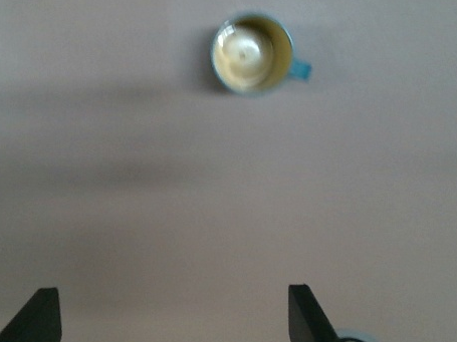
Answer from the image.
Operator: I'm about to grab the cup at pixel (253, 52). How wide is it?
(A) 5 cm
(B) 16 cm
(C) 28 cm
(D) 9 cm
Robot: (D) 9 cm
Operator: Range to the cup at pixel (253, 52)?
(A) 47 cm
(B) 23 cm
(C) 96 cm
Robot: (A) 47 cm
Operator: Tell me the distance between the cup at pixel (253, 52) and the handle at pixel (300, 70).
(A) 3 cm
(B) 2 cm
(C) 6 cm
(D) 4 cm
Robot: (C) 6 cm
